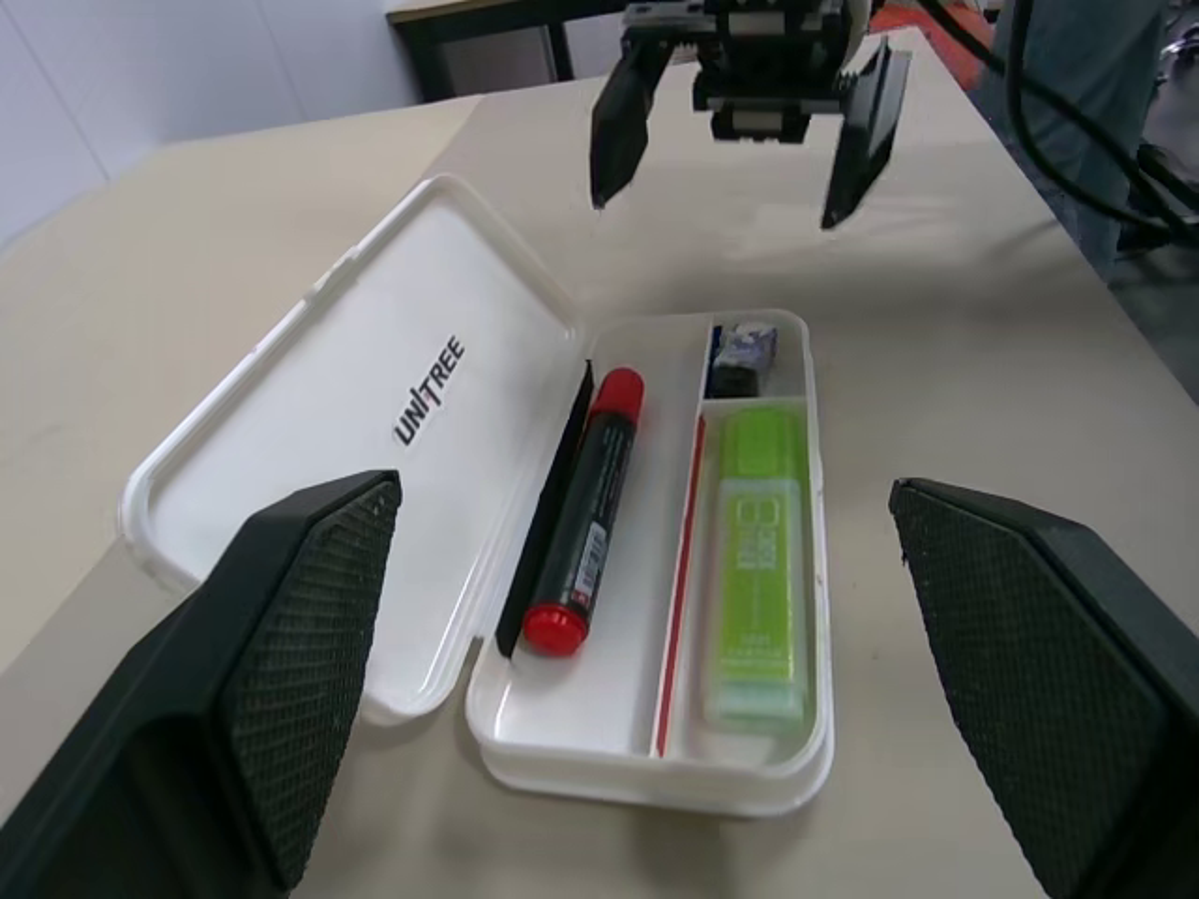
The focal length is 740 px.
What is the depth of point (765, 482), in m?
0.23
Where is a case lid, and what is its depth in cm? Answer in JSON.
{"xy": [426, 364], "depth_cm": 24.0}
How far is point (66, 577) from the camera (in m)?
0.27
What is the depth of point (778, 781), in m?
0.16
